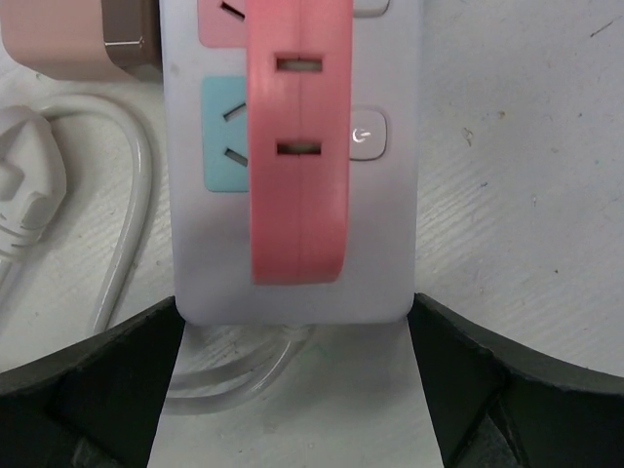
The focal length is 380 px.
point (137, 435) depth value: 10.7 centimeters.
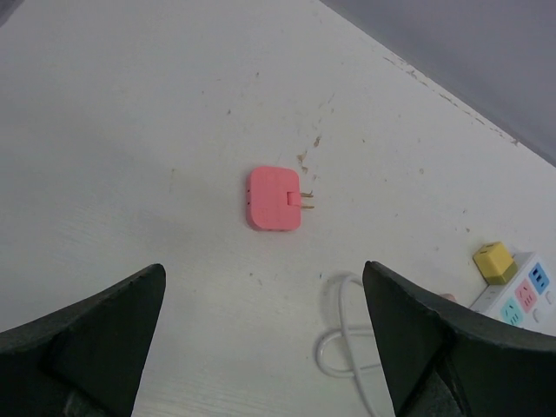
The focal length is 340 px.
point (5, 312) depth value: 24.7 centimeters.
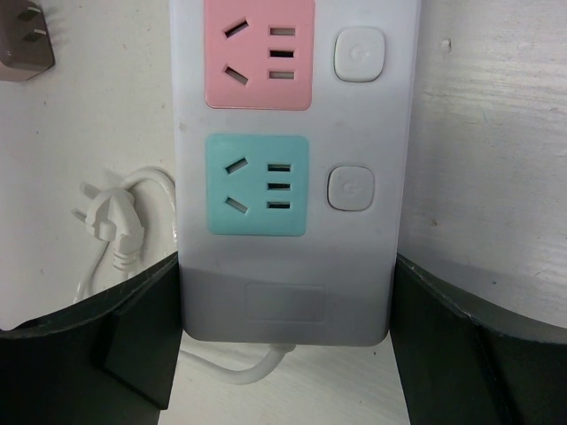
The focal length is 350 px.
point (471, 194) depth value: 13.3 centimeters.
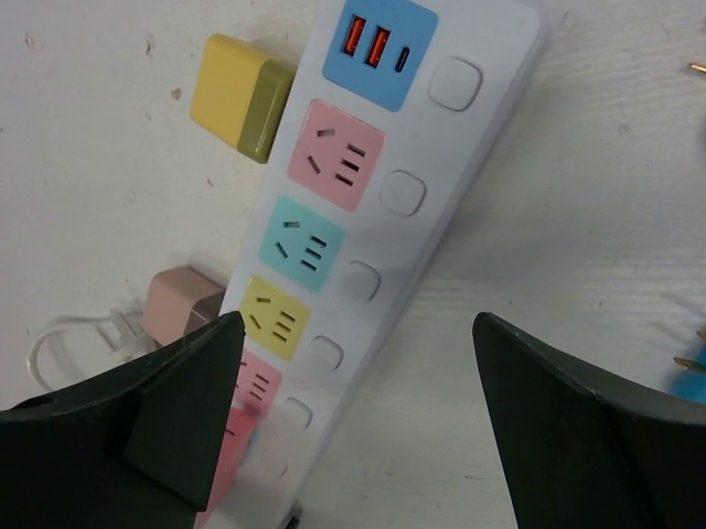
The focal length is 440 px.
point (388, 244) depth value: 17.4 centimeters.
